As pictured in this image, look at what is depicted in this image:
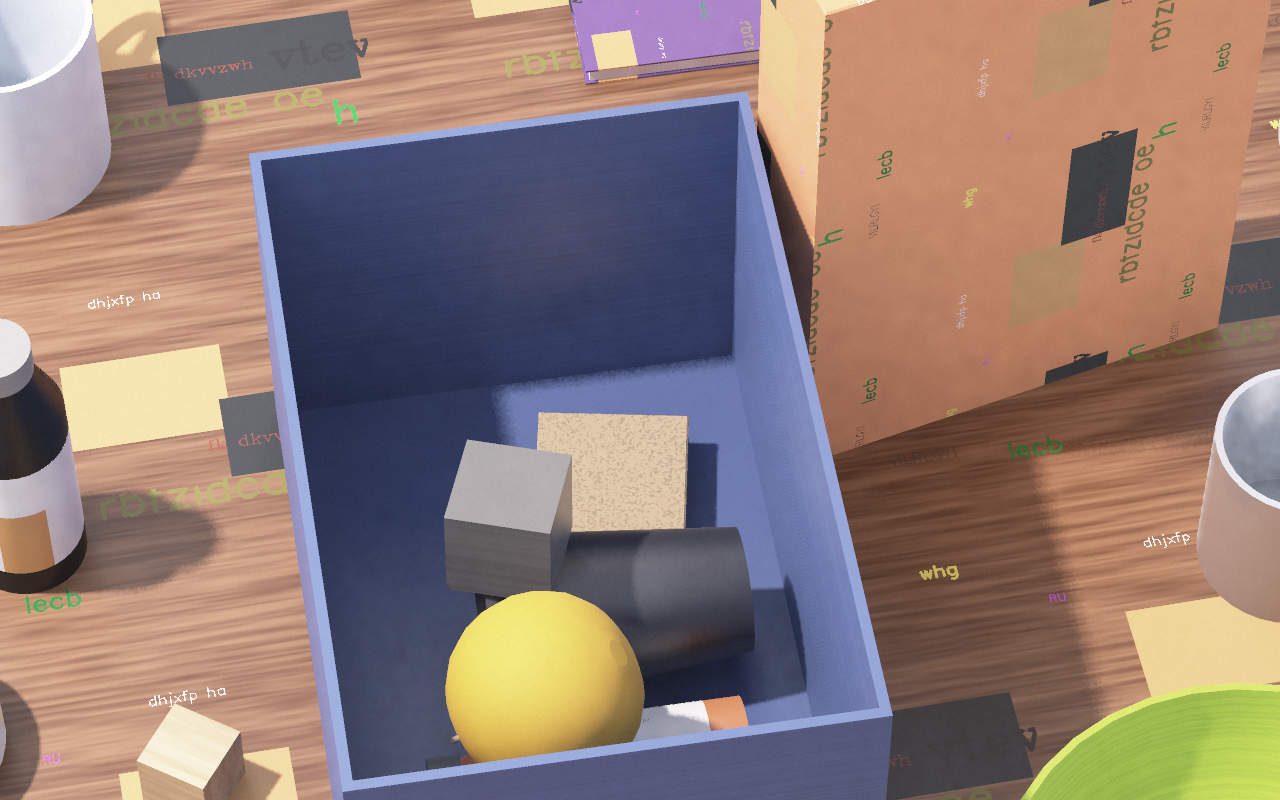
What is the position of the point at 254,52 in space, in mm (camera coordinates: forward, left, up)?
(2079, 174, 157)

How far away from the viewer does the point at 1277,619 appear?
1.891 meters

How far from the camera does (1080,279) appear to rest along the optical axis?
1914 millimetres

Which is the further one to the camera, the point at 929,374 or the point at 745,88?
the point at 745,88

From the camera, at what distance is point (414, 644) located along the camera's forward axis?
1883 millimetres

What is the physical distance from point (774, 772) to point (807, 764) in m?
0.012

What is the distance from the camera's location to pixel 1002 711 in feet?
6.126

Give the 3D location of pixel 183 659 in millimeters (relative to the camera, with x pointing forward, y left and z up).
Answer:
(1882, 186, -106)

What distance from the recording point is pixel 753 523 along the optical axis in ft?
6.297

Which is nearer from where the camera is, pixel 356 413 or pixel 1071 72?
pixel 1071 72

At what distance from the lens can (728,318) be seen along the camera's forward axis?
76.83 inches

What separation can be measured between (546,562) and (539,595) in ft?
0.200

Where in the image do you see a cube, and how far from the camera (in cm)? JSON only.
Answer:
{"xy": [191, 759], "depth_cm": 181.8}

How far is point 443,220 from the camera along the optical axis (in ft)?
6.130

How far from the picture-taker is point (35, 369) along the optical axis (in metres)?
1.827

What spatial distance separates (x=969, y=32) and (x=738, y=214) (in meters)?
0.170

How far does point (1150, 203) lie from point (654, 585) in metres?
0.264

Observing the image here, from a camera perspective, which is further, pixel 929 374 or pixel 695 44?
pixel 695 44
